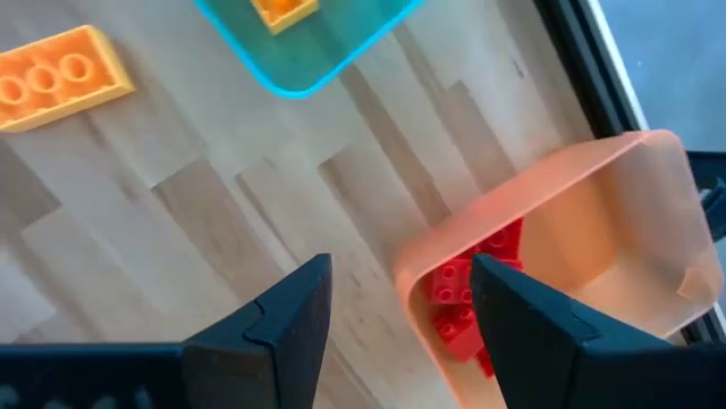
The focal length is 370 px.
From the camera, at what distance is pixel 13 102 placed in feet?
0.599

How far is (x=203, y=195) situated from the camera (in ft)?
0.751

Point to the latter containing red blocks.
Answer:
[465, 297]

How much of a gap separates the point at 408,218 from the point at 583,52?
163 mm

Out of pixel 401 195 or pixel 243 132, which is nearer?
pixel 243 132

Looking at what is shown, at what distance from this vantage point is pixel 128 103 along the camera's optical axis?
0.213 meters

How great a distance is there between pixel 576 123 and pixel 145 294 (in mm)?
319

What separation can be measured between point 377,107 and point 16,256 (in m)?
0.233

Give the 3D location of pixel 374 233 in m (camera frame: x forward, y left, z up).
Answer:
(0.255, -0.003, -0.019)

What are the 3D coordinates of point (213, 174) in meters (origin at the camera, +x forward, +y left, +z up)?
(0.228, 0.097, 0.020)

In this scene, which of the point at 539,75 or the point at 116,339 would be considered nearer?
the point at 116,339

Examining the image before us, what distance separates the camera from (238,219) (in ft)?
0.772

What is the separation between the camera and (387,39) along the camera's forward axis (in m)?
0.235

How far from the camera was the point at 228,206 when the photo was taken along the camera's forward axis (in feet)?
0.763

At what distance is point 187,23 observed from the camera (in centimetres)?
21.2

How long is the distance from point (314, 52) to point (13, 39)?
0.528 ft

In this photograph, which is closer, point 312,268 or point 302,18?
point 312,268

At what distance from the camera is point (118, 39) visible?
207 mm
